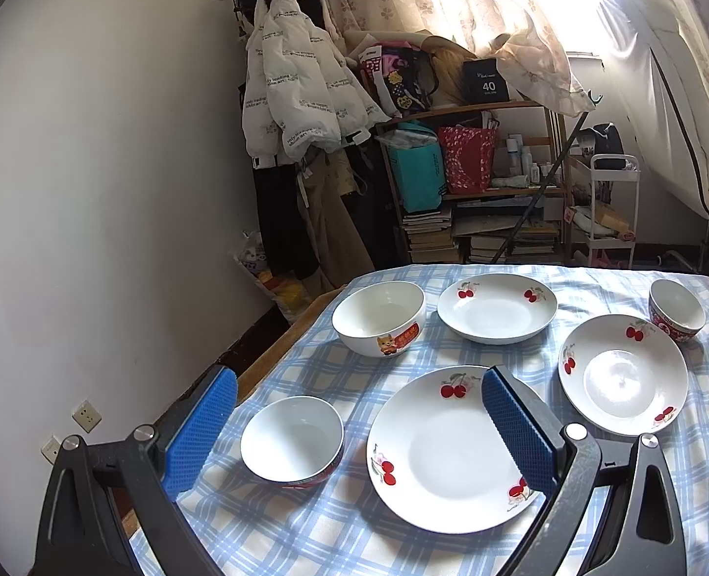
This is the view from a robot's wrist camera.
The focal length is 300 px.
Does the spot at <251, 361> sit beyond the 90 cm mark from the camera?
Yes
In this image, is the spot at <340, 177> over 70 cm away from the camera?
Yes
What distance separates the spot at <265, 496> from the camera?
Roughly 25.2 cm from the viewpoint.
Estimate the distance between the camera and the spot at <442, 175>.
The depth is 101.3 cm.
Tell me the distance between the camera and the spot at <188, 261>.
That's 101.2 cm.
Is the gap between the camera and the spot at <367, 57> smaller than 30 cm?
No
